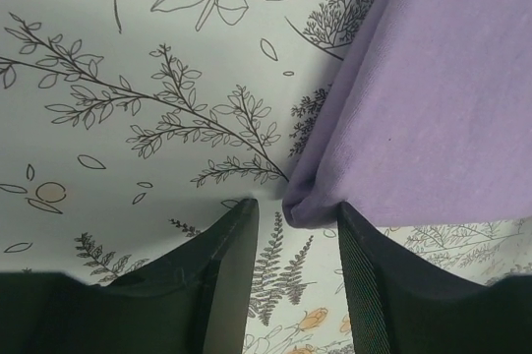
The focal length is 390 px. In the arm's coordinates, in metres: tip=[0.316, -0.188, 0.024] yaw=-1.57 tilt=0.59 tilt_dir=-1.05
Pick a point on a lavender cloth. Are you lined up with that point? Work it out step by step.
Lavender cloth: at (470, 110)
Spot straight below the gripper: (292, 207)
Gap right in the image ≈ 0.083 m
Gap up in the image ≈ 0.025 m
Image right, in the arm's axes = (cos(yaw), sin(yaw)) = (cos(-1.57), sin(-1.57)) = (0.001, -1.000)
Image up, in the arm's axes = (-sin(yaw), cos(yaw)) = (1.000, 0.001)
Move = gap right × image right + gap up × image up = 0.083 × (0.001, -1.000) + 0.025 × (1.000, 0.001) = (0.025, -0.083) m
New position = tip + move = (0.316, -0.188) + (0.025, -0.083) = (0.341, -0.271) m
Distance to move = √(0.025² + (-0.083)²) = 0.087 m
Lined up (within 0.02 m)? 0.087 ≥ 0.02, so no
